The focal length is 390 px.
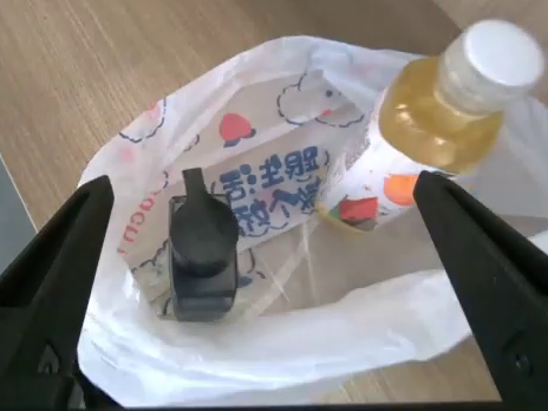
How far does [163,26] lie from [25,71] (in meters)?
0.128

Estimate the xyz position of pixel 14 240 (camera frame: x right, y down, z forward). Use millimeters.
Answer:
(-602, 81, 825)

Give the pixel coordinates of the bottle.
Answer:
(445, 108)

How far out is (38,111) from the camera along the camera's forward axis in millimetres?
292

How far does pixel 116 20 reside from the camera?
0.339m

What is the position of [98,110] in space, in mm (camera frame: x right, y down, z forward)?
(-145, -79, 304)

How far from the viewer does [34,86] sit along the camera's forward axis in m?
0.299

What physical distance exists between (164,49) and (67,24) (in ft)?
0.296

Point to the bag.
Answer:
(328, 348)

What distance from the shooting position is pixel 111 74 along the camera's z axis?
318mm

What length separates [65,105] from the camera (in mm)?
299

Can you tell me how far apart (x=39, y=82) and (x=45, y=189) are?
100 mm

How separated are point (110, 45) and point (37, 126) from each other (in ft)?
0.327

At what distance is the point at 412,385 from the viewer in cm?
28.2

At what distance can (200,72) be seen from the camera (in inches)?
13.31

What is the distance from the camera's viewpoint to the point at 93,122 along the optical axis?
299 mm
